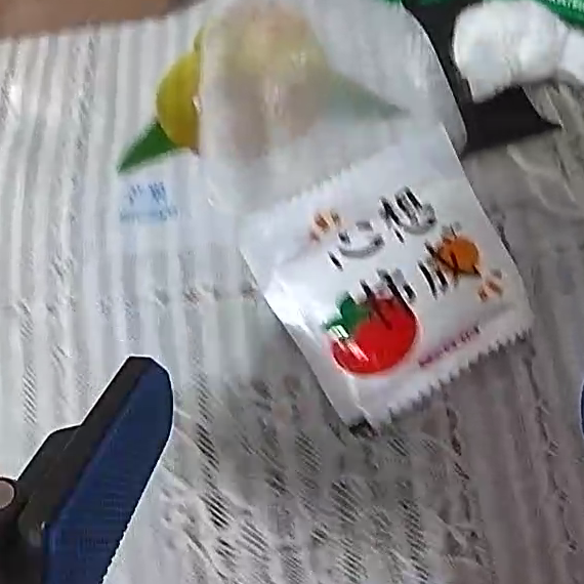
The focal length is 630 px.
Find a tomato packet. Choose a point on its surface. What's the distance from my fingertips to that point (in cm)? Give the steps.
Where the fingertips would meet: pixel (376, 365), depth ~ 13.1 cm
Tomato packet: pixel (389, 277), depth ~ 16.2 cm
Ahead = object depth - fingertip depth = 16.2 - 13.1 = 3.1 cm
Right of the fingertips ~ 0.3 cm
Down from the fingertips ~ -1.5 cm
Total distance = sqrt(ahead**2 + right**2 + down**2) = sqrt(3.1**2 + 0.3**2 + (-1.5)**2) = 3.5 cm
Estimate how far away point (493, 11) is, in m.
0.180
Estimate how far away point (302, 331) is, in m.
0.158
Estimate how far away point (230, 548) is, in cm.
13.4
